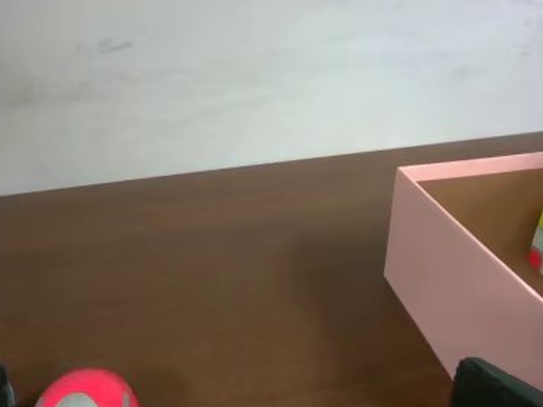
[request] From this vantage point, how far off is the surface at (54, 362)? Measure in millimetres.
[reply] 323 millimetres
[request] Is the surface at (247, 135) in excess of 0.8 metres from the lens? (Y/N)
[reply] N
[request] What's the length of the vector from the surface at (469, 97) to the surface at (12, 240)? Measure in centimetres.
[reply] 62.1 centimetres
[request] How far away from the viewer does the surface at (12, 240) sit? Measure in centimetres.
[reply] 48.2 centimetres
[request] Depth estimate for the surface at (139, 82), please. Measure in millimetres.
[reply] 563 millimetres
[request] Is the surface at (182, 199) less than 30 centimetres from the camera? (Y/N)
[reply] N
